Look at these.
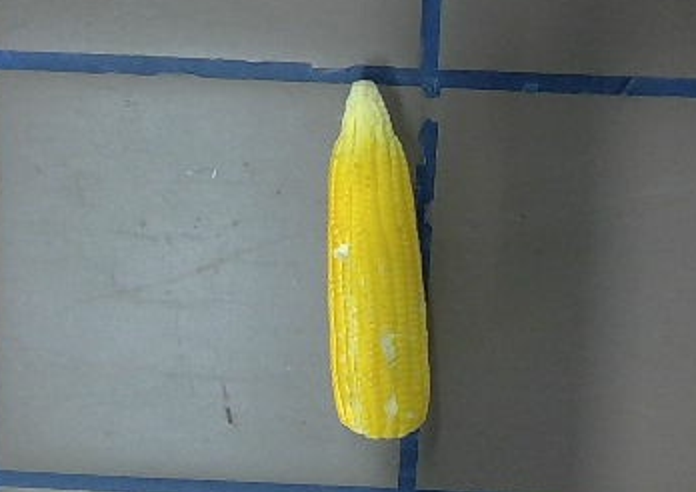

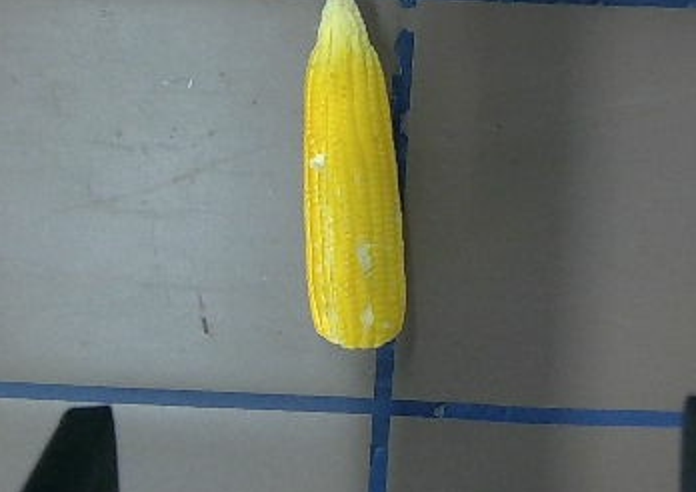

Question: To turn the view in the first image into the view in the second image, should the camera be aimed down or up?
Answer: Down.

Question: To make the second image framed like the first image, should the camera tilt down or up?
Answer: Up.

